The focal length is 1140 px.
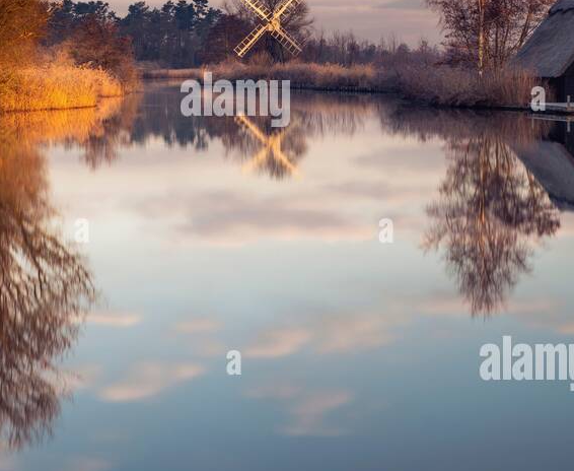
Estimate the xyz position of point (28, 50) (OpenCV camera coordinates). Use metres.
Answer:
(-8.18, -5.85, 35.44)

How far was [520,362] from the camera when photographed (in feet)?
21.8

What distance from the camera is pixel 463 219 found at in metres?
12.7

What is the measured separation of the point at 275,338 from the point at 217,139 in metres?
20.3

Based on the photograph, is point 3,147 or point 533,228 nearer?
point 533,228

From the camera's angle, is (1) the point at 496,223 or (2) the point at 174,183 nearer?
(1) the point at 496,223

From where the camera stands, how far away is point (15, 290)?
8653 millimetres

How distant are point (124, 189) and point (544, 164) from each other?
25.3 feet

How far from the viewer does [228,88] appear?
68.7 metres

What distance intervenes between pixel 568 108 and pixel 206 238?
2993 cm

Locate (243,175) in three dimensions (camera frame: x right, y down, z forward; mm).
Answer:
(-697, -979, 18389)

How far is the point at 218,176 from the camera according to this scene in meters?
18.2

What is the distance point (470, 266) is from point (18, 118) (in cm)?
2580

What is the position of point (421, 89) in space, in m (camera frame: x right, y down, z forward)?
(5.62, -6.09, 47.54)

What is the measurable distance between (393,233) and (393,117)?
26.0 m

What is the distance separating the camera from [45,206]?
13560mm

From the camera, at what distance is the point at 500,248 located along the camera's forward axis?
1083 centimetres

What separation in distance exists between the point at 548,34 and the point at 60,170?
109 ft

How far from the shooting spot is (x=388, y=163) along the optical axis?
65.6 ft

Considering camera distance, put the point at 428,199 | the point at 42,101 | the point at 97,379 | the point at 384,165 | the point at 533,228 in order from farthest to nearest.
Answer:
the point at 42,101
the point at 384,165
the point at 428,199
the point at 533,228
the point at 97,379

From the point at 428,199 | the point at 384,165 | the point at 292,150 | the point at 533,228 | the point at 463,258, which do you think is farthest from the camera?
the point at 292,150

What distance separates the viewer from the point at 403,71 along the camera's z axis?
52433 mm

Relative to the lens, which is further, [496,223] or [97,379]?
[496,223]
